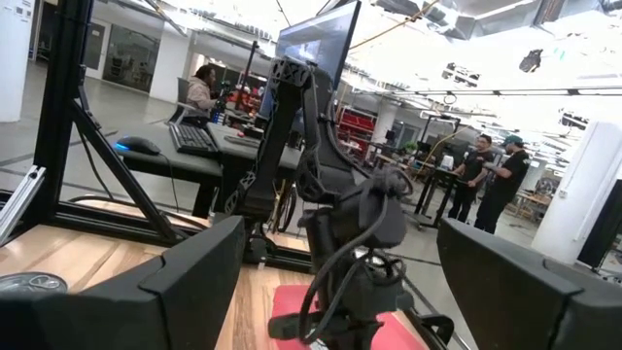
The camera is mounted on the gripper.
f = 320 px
Query: How far away from the viewer does the point at (342, 68) sit?
(A) 55.1 inches
(B) 81.4 inches
(C) 37.3 inches
Result: C
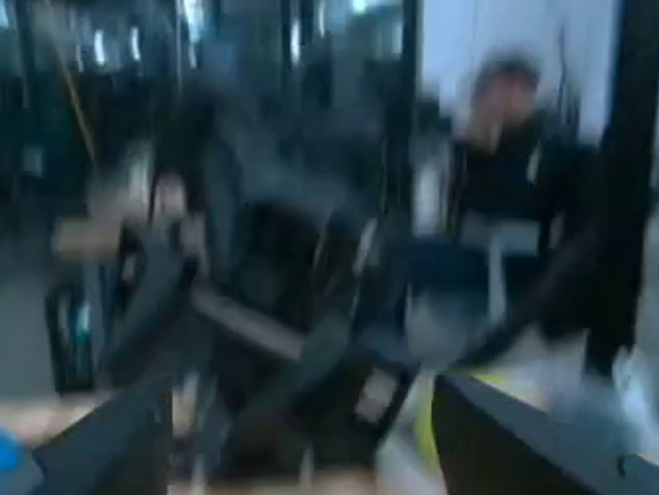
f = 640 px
Query: How far away from the viewer does the point at (608, 179) sit?
(A) 24.7 inches
(B) 13.8 inches
Result: A
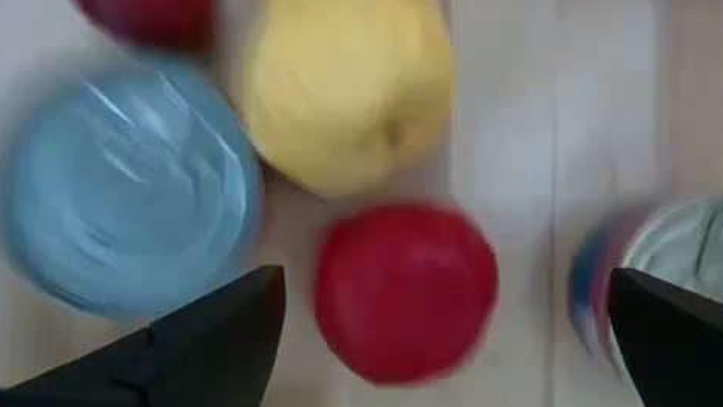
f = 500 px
Query: How far away from the viewer does the point at (577, 45) sit?
(A) 33.6 inches
(B) 8.1 inches
(C) 16.5 inches
Result: B
